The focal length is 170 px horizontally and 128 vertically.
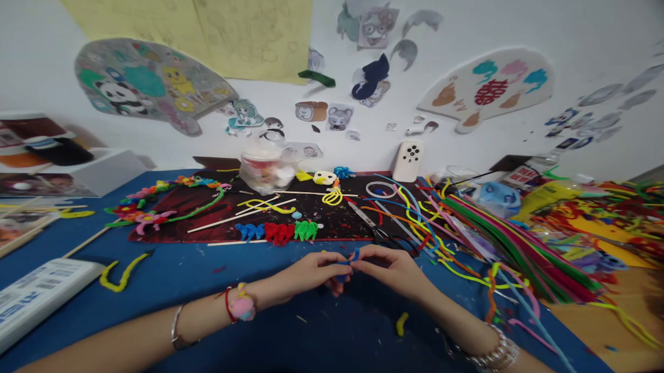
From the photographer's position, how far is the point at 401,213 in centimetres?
43.7

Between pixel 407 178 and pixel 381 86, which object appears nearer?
pixel 381 86

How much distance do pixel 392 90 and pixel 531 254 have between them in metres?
0.544

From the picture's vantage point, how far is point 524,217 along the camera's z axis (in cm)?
55.7

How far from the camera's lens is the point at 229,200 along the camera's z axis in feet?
1.301

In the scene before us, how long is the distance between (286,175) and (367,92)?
331 millimetres

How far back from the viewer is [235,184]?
1.478 ft

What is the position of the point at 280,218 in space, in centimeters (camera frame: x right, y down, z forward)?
(-11.7, 9.7, 37.8)

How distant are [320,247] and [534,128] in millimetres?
795

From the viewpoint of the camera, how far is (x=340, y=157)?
0.579 meters

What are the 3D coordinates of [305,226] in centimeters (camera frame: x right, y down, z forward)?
(-5.5, 11.1, 35.1)

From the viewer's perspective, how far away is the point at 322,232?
36.1cm

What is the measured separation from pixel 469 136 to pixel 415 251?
51.3cm

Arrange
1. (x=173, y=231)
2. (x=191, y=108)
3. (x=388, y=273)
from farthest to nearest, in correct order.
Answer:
(x=191, y=108) → (x=173, y=231) → (x=388, y=273)

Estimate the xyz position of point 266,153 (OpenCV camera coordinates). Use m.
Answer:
(-0.151, -0.101, 0.391)

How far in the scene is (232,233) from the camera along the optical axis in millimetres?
332

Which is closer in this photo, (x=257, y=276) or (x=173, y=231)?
(x=257, y=276)

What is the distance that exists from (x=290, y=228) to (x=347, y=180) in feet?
0.948

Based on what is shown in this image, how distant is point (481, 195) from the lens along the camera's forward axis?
580 millimetres

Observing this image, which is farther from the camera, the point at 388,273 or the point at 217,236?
the point at 217,236

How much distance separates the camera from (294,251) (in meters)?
0.321

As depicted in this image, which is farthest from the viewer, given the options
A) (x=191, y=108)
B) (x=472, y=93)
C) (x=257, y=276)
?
(x=472, y=93)

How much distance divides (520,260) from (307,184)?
0.517m
